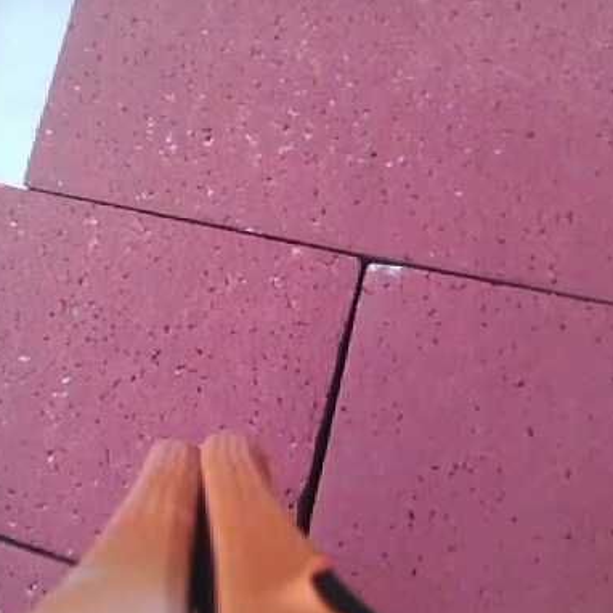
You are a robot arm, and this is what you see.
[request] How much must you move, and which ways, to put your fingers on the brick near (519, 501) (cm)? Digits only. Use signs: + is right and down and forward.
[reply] (9.2, 6.8, 9.4)
